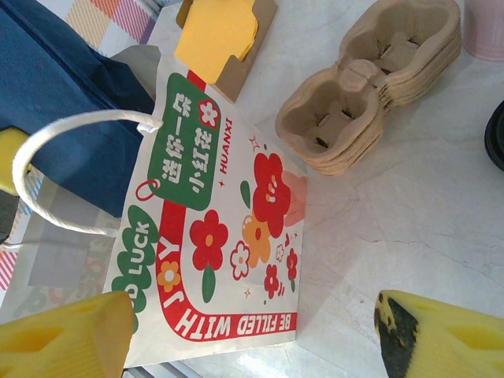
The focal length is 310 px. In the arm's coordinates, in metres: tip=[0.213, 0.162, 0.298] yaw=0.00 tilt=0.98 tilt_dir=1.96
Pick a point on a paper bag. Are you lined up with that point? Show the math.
Paper bag: pixel (205, 261)
Spot straight below the gripper: (390, 320)
Gap right in the picture ≈ -0.097 m
Gap up in the picture ≈ 0.041 m
Picture right, in the arm's axes = (cos(yaw), sin(yaw)) = (cos(0.00), sin(0.00)) = (1.000, 0.000)
Picture up, in the arm's axes = (-sin(yaw), cos(yaw)) = (0.000, 1.000)
Move = gap right × picture right + gap up × picture up = -0.097 × (1.000, 0.000) + 0.041 × (0.000, 1.000) = (-0.097, 0.041) m
Goal = tip + move = (0.213, 0.162) + (-0.097, 0.041) = (0.116, 0.203) m
Length of the move = √((-0.097)² + 0.041²) = 0.105 m
Lined up (within 0.02 m)? 0.105 ≥ 0.02, so no
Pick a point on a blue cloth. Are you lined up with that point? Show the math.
Blue cloth: pixel (55, 78)
Spot straight below the gripper: (390, 320)
Gap right in the picture ≈ -0.123 m
Gap up in the picture ≈ 0.134 m
Picture right, in the arm's axes = (cos(yaw), sin(yaw)) = (cos(0.00), sin(0.00)) = (1.000, 0.000)
Picture up, in the arm's axes = (-sin(yaw), cos(yaw)) = (0.000, 1.000)
Move = gap right × picture right + gap up × picture up = -0.123 × (1.000, 0.000) + 0.134 × (0.000, 1.000) = (-0.123, 0.134) m
Goal = tip + move = (0.213, 0.162) + (-0.123, 0.134) = (0.090, 0.296) m
Length of the move = √((-0.123)² + 0.134²) = 0.182 m
Lined up (within 0.02 m)? 0.182 ≥ 0.02, so no
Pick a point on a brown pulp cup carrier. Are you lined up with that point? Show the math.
Brown pulp cup carrier: pixel (403, 42)
Spot straight below the gripper: (390, 320)
Gap right in the picture ≈ 0.077 m
Gap up in the picture ≈ 0.299 m
Picture right, in the arm's axes = (cos(yaw), sin(yaw)) = (cos(0.00), sin(0.00)) = (1.000, 0.000)
Picture up, in the arm's axes = (-sin(yaw), cos(yaw)) = (0.000, 1.000)
Move = gap right × picture right + gap up × picture up = 0.077 × (1.000, 0.000) + 0.299 × (0.000, 1.000) = (0.077, 0.299) m
Goal = tip + move = (0.213, 0.162) + (0.077, 0.299) = (0.290, 0.461) m
Length of the move = √(0.077² + 0.299²) = 0.309 m
Lined up (within 0.02 m)? 0.309 ≥ 0.02, so no
